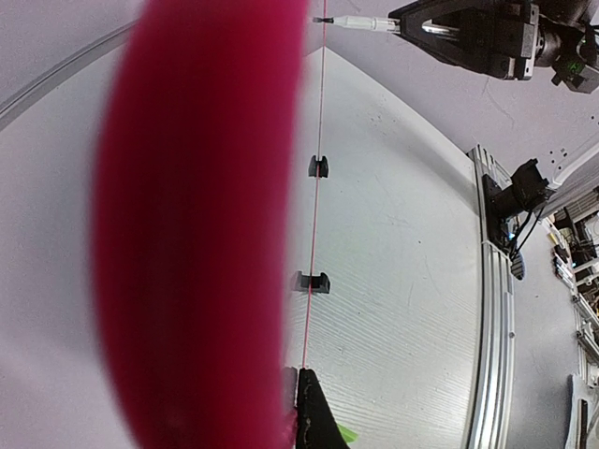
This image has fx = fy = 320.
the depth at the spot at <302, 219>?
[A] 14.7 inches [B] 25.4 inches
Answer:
A
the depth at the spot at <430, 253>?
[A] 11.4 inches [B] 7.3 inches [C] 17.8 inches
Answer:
C
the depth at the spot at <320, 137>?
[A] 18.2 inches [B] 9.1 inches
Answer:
A
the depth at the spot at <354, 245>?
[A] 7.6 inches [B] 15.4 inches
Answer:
B
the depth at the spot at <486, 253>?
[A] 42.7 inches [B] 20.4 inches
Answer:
B
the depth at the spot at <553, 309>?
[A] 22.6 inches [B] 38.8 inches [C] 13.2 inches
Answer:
A
